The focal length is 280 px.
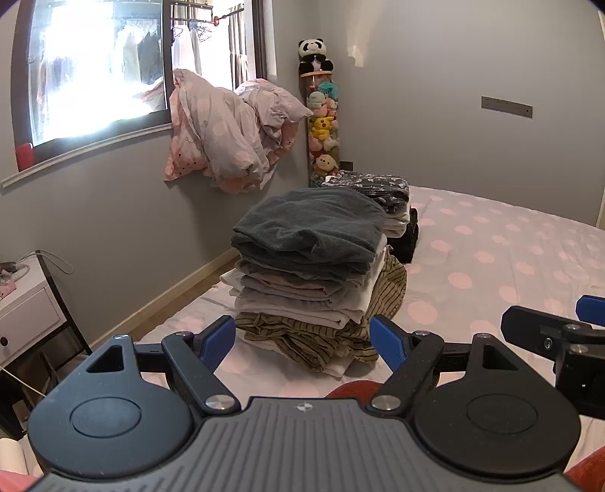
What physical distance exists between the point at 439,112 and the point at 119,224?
2.247 metres

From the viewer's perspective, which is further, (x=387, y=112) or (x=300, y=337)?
(x=387, y=112)

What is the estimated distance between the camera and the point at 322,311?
0.421 m

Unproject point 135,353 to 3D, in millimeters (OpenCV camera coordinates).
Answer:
(-58, 34, 80)

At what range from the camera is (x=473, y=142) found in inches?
69.56

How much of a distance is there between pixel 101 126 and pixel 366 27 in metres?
2.100

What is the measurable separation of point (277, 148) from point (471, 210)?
1.307m

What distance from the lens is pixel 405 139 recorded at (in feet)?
6.738

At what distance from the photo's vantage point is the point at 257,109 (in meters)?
1.582

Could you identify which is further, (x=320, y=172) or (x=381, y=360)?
(x=320, y=172)

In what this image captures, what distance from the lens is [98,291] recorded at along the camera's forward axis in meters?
1.074

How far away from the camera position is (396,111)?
6.521 ft

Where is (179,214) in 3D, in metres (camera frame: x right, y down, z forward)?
(-0.678, -0.209, 1.410)

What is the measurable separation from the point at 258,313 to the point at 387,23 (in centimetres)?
241.3

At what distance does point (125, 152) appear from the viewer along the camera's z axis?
1060 mm

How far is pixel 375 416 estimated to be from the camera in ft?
0.188

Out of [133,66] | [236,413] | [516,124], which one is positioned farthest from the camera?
[516,124]

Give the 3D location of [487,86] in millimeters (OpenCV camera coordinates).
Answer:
(1368, -1251, 1521)

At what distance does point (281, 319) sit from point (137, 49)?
64.45 inches

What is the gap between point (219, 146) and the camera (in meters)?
1.206

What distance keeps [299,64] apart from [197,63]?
91.8 centimetres

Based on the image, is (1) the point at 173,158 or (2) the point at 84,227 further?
(1) the point at 173,158

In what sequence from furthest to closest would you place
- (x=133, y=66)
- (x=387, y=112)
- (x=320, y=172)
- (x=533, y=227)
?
(x=320, y=172) → (x=387, y=112) → (x=133, y=66) → (x=533, y=227)
